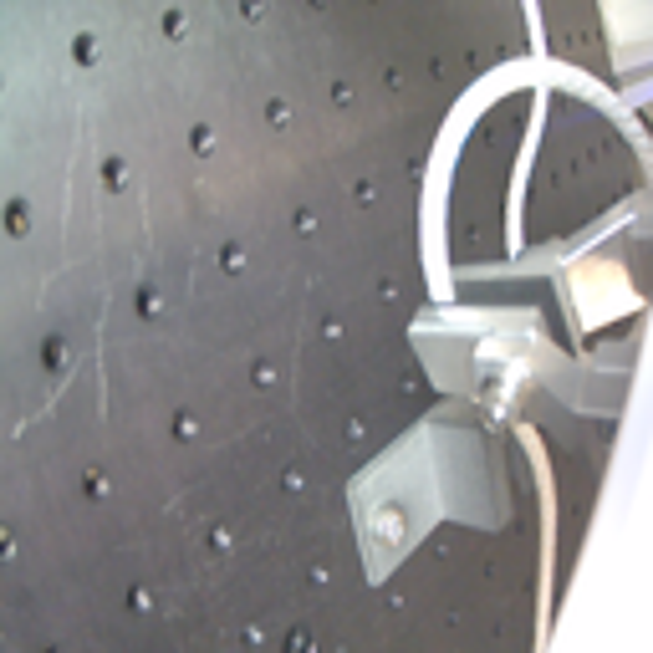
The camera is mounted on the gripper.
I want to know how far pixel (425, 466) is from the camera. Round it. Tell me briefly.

From the lens, pixel (425, 466) is about 7 in away.

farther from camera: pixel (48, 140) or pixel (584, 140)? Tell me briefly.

Out of pixel (48, 140) and pixel (584, 140), the one further from the camera is pixel (584, 140).

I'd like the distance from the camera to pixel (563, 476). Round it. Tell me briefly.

In this image, the depth of pixel (563, 476) is roughly 10 in.

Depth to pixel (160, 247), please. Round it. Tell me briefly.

Pixel (160, 247) lies at roughly 5 in from the camera.

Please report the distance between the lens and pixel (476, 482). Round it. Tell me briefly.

The range from the camera to pixel (476, 482) is 7 in.

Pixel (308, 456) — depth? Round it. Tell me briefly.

The estimated depth of pixel (308, 456) from the camera is 6 in.

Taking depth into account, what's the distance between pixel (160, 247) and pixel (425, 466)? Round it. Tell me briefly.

Taking depth into account, pixel (160, 247) and pixel (425, 466) are 4 in apart.

